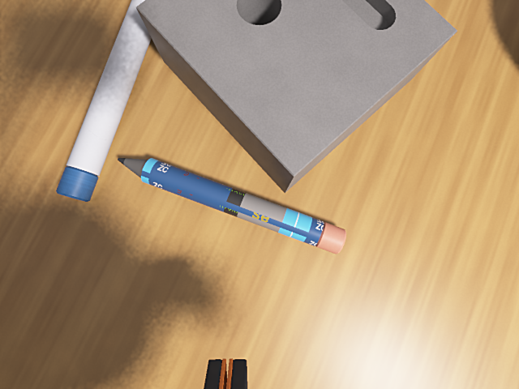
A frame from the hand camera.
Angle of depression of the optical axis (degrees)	81
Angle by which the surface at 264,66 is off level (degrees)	0
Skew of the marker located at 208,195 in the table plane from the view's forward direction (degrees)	73
